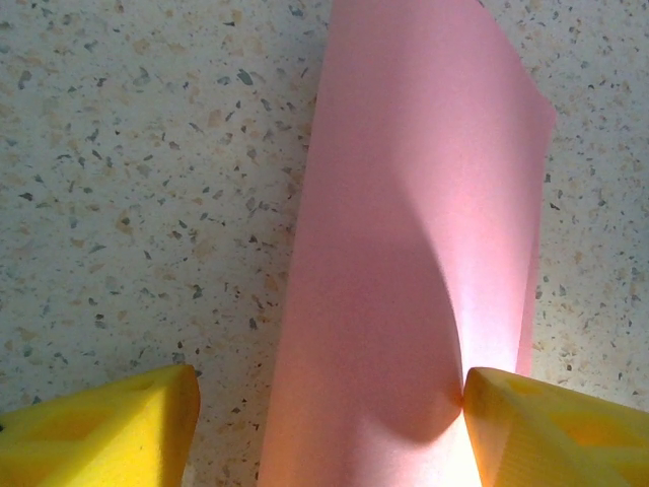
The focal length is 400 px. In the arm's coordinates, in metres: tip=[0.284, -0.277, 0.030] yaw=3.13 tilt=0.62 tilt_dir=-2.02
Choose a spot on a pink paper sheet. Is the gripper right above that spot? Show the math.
Pink paper sheet: pixel (413, 279)
Going straight down, the gripper lands at: (327, 386)
Gap right in the image ~ 0.021 m
Gap up in the image ~ 0.026 m
Image right, in the arm's axes = (cos(yaw), sin(yaw)) = (cos(3.13), sin(3.13)) = (-1.000, 0.012)
Image up, in the arm's axes = (-sin(yaw), cos(yaw)) = (-0.012, -1.000)
Move = gap right * image right + gap up * image up = 0.021 * (-1.000, 0.012) + 0.026 * (-0.012, -1.000) = (-0.021, -0.026) m
Goal = tip + move = (0.284, -0.277) + (-0.021, -0.026) = (0.263, -0.303) m
Distance to move = sqrt((-0.021)**2 + (-0.026)**2) = 0.033 m
Lined up (within 0.02 m)? 0.033 >= 0.02, so no
